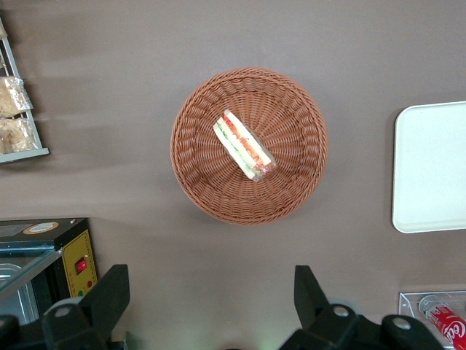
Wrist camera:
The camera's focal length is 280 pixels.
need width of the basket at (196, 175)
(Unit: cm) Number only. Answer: 29
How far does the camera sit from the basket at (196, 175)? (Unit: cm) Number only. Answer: 58
